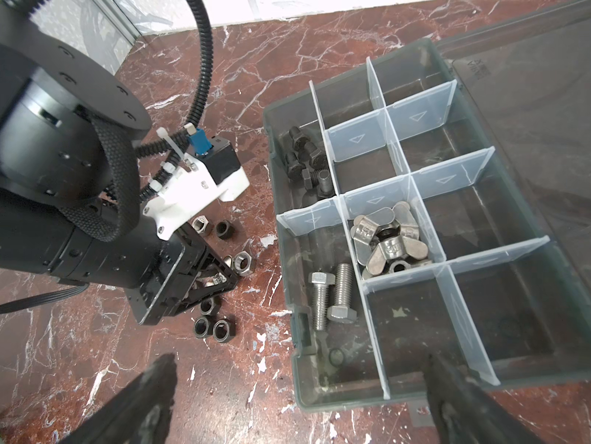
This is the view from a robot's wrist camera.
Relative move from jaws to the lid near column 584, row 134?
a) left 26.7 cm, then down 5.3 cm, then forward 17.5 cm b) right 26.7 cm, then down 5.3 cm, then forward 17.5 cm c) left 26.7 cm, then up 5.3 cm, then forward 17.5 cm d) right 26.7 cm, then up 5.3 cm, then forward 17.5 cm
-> d
